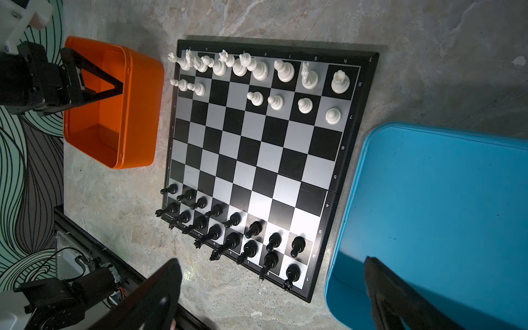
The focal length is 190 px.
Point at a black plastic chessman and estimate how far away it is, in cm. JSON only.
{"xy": [231, 243], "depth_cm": 26.3}
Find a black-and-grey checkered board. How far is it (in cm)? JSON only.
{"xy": [264, 159], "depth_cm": 24.3}
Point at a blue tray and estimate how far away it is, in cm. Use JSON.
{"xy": [437, 209], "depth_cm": 18.8}
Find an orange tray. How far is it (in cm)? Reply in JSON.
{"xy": [110, 127], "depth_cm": 39.5}
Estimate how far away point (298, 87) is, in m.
0.218
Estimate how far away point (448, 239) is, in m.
0.187
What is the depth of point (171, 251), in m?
0.359
